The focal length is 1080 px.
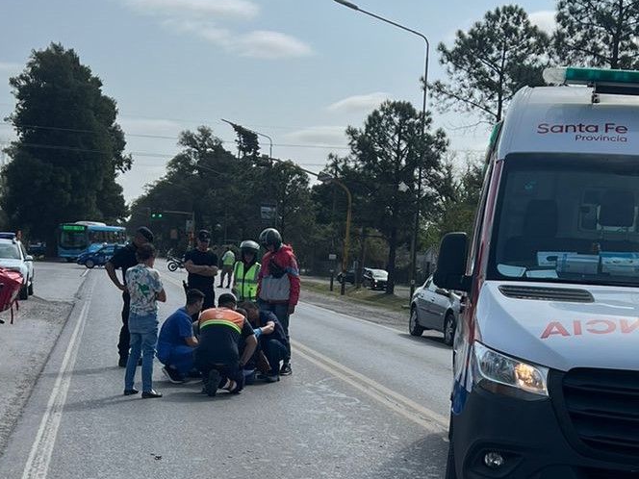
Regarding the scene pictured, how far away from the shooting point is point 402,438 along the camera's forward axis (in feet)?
31.2

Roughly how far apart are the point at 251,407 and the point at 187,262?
342 cm

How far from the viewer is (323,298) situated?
47.0m

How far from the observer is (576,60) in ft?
147

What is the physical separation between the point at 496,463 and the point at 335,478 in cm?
306

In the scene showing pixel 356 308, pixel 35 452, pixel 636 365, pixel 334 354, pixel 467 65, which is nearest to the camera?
pixel 636 365

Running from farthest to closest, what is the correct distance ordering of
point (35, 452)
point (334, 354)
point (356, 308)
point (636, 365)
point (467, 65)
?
point (467, 65), point (356, 308), point (334, 354), point (35, 452), point (636, 365)

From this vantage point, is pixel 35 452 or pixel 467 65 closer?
pixel 35 452

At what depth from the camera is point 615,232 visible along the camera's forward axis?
5.98 meters

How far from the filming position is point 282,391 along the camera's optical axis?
40.5 feet

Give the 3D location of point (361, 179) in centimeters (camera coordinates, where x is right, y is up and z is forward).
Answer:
(262, 374, 6717)

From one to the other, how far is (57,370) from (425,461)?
6.82 metres

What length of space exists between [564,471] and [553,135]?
2.40m

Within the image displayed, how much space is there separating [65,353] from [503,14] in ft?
127

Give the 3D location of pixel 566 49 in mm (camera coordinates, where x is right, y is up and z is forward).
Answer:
(10425, 8015, 45444)

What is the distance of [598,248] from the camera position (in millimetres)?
5941

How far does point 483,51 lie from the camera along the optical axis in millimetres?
50762

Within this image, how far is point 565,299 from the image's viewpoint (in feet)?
17.5

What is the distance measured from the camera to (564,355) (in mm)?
4731

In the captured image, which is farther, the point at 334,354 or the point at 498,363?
the point at 334,354

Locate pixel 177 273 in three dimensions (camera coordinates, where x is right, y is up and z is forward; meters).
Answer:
(-8.33, -2.02, 63.49)

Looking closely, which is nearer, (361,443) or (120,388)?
(361,443)

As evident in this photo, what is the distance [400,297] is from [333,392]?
4189 centimetres
